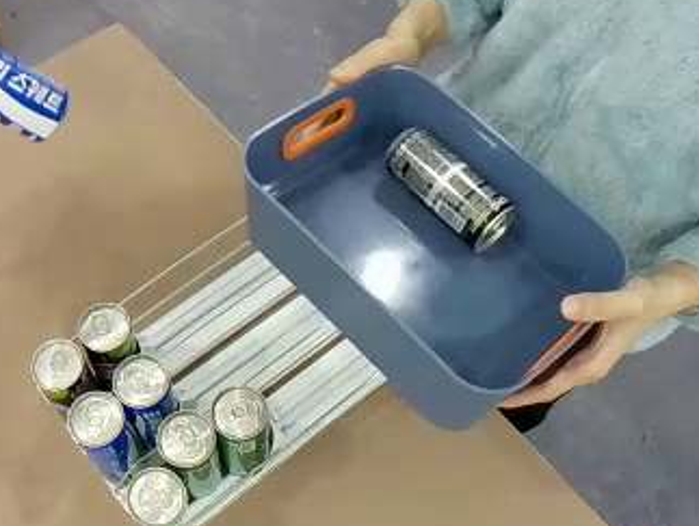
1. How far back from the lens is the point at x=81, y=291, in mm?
approx. 869 mm
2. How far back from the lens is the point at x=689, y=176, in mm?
approx. 658 mm
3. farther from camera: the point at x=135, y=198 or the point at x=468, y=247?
the point at x=135, y=198
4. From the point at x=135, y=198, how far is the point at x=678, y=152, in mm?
approx. 626 mm
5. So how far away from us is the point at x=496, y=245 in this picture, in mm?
approx. 681 mm
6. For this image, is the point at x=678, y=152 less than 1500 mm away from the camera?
yes
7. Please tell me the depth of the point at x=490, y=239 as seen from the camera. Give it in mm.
approx. 657 mm
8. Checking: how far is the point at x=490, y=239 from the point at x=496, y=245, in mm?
approx. 27 mm
